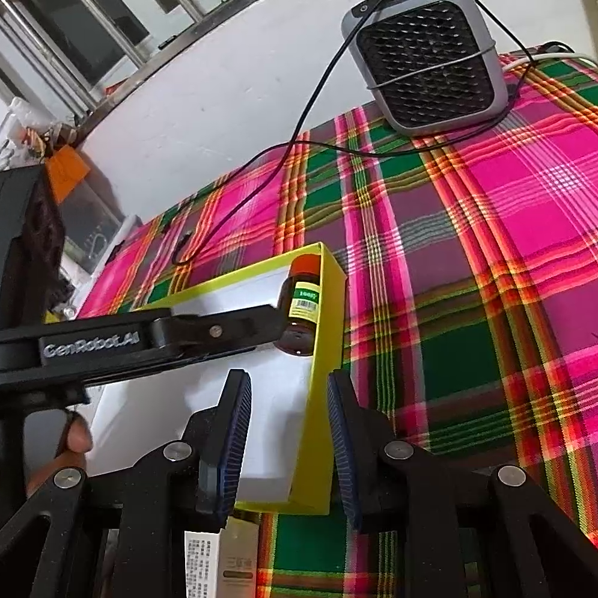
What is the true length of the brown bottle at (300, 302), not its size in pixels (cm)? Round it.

Probably 6 cm.

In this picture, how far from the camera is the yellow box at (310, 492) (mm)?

That's 137 mm.

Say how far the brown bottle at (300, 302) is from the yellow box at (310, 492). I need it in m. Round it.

About 0.10 m, straight-line.

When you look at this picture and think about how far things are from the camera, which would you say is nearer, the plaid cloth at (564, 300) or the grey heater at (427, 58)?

I'd say the plaid cloth.

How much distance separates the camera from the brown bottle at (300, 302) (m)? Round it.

I'd estimate 0.20 m.

